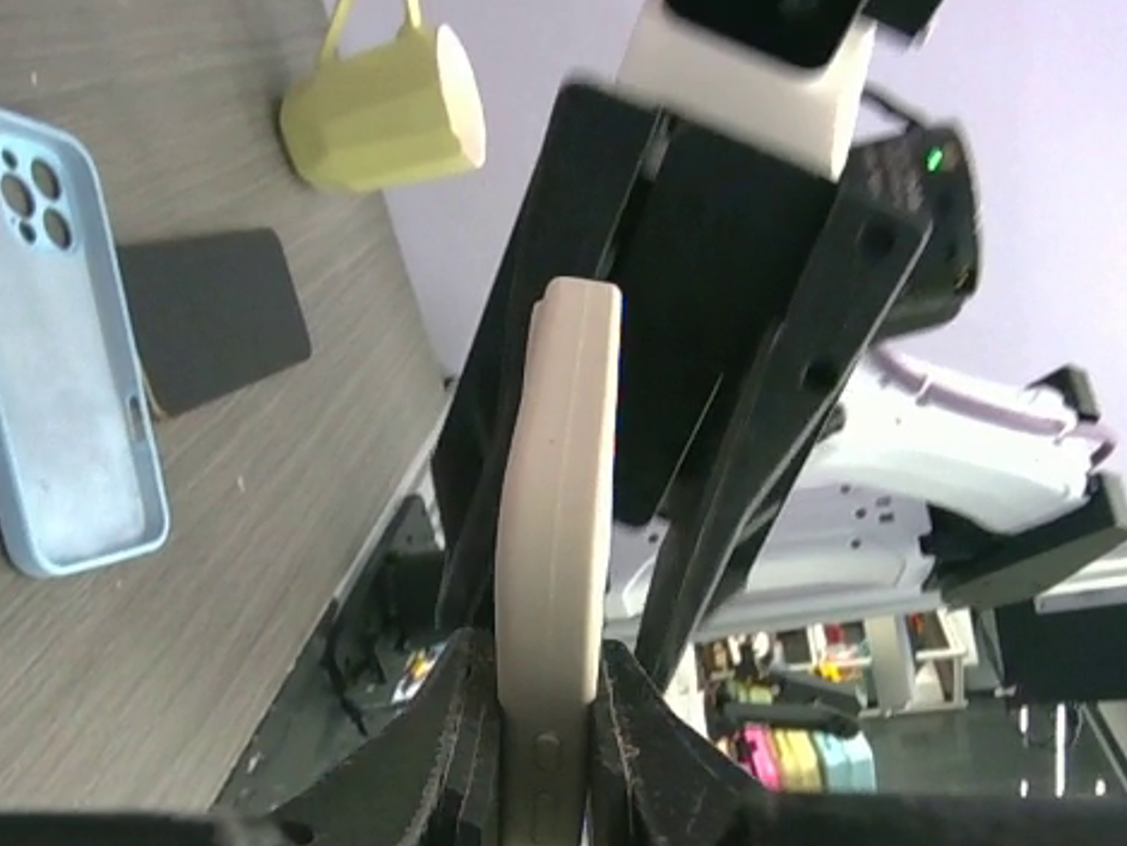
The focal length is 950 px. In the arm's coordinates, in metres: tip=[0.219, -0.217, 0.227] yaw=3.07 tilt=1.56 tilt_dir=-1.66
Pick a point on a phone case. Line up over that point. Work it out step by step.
Phone case: pixel (13, 203)
Where the gripper would land: left of the image
Error right in the image: about 0.006 m
Error up in the image: about 0.235 m
Image right, in the arm's axes = (cos(yaw), sin(yaw)) = (cos(3.07), sin(3.07)) = (-0.997, 0.072)
Image up, in the arm's axes = (-sin(yaw), cos(yaw)) = (-0.072, -0.997)
Move = error right * image right + error up * image up = 0.006 * (-0.997, 0.072) + 0.235 * (-0.072, -0.997) = (-0.023, -0.234) m
Target = tip + move = (0.219, -0.217) + (-0.023, -0.234) = (0.196, -0.451) m
Length of the move = sqrt((-0.023)^2 + (-0.234)^2) = 0.235 m
Lined up before moving (within 0.02 m)? 0.235 >= 0.02, so no
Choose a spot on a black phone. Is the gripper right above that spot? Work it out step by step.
Black phone: pixel (215, 308)
Where the gripper would land: left of the image
Error right in the image: about 0.108 m
Error up in the image: about 0.295 m
Image right, in the arm's axes = (cos(yaw), sin(yaw)) = (cos(3.07), sin(3.07)) = (-0.997, 0.072)
Image up, in the arm's axes = (-sin(yaw), cos(yaw)) = (-0.072, -0.997)
Move = error right * image right + error up * image up = 0.108 * (-0.997, 0.072) + 0.295 * (-0.072, -0.997) = (-0.129, -0.286) m
Target = tip + move = (0.219, -0.217) + (-0.129, -0.286) = (0.090, -0.503) m
Length of the move = sqrt((-0.129)^2 + (-0.286)^2) = 0.314 m
Lined up (within 0.02 m)? 0.314 >= 0.02, so no
